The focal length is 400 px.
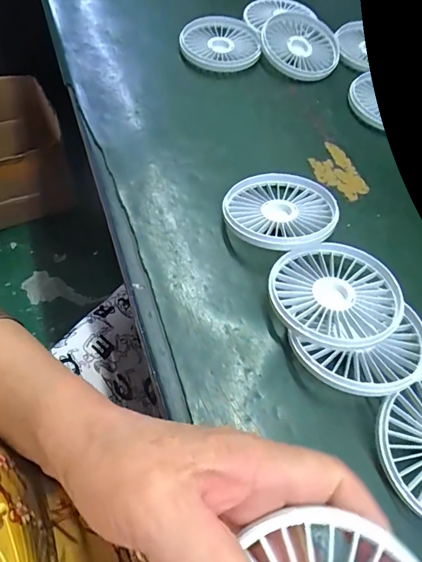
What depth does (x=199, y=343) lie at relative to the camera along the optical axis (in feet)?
0.899

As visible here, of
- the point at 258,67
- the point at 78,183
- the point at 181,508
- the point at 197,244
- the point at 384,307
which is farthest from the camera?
the point at 78,183

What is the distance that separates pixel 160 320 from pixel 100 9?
41.6 cm

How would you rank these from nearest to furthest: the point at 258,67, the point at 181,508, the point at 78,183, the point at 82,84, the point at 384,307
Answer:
the point at 181,508, the point at 384,307, the point at 82,84, the point at 258,67, the point at 78,183

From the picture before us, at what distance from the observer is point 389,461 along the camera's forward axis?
0.233 metres

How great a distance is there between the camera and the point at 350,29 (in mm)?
478

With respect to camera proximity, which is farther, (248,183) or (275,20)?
(275,20)

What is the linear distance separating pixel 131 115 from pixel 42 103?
91.6 cm

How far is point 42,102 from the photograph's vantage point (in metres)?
1.148

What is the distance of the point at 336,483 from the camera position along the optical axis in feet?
0.516

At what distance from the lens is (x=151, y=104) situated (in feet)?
1.309

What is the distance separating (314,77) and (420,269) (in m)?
0.252

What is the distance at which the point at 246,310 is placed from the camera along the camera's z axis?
0.291m

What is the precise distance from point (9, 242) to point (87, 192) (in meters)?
0.251

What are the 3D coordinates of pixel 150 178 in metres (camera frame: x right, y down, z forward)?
(-0.053, -0.090, 0.350)

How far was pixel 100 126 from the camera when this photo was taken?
38.4 centimetres

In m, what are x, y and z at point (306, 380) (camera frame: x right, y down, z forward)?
(0.064, 0.066, 0.268)

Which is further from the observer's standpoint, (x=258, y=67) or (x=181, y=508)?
(x=258, y=67)

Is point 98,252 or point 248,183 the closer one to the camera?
point 248,183

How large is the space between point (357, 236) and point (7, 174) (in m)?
0.904

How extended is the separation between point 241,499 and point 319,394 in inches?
5.17

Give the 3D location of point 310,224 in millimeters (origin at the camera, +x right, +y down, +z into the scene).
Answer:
(79, -44, 316)

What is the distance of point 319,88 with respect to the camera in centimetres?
43.7
